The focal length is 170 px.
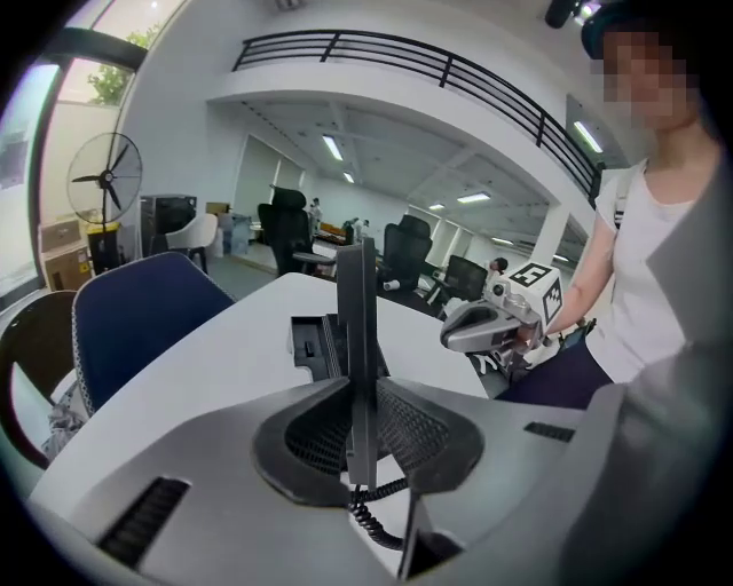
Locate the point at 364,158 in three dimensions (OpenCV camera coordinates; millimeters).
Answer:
(66, -3331, 3639)

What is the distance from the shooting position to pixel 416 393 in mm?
73

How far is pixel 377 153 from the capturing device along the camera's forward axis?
3.240 metres

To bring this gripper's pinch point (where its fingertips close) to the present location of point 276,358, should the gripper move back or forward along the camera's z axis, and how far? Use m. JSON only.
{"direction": "forward", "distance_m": 0.144}

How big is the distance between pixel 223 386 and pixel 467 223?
593.6 cm

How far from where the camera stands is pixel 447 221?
459.3 centimetres

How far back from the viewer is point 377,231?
4.939 meters

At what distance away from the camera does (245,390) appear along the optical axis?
0.619 ft

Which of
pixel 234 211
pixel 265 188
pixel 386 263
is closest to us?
pixel 386 263

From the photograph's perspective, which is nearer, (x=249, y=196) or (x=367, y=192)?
(x=249, y=196)

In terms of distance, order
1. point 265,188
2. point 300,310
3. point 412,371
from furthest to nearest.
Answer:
point 265,188 → point 300,310 → point 412,371

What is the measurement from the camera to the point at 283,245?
1.065 metres

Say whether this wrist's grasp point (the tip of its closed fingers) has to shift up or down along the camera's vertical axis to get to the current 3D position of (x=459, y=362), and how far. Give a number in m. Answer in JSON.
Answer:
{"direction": "down", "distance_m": 0.129}

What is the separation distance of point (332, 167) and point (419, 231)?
15.797ft

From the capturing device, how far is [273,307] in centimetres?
37.1

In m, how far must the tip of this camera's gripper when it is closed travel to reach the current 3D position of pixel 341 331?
0.123

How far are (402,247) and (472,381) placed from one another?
1.332 m

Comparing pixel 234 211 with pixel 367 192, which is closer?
pixel 234 211

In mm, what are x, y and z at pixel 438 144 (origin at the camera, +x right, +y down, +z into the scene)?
(1204, -2359, 2112)

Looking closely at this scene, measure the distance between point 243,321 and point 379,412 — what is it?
320 millimetres

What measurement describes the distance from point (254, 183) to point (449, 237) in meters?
5.351

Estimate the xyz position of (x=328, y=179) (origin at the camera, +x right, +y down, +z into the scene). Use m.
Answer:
(-1.057, -3.554, 4.762)

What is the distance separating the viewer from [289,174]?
437.3 cm

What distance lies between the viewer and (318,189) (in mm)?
4864

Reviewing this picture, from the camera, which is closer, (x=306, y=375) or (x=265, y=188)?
(x=306, y=375)

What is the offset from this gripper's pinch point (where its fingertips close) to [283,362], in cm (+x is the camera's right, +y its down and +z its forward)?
(-13.5, 5.8, 14.4)

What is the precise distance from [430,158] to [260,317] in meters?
3.653
